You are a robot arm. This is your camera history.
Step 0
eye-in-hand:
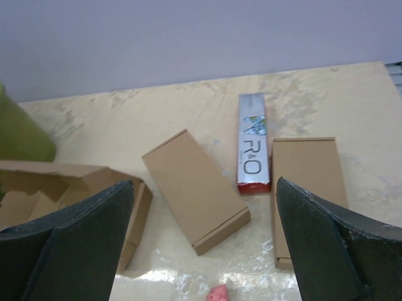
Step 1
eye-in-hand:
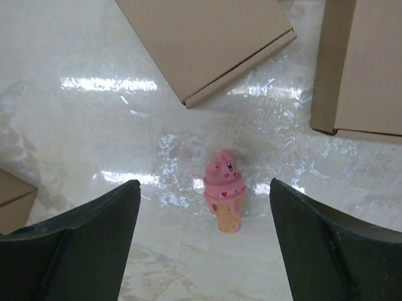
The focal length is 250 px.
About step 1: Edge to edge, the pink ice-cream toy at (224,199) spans 36 mm.
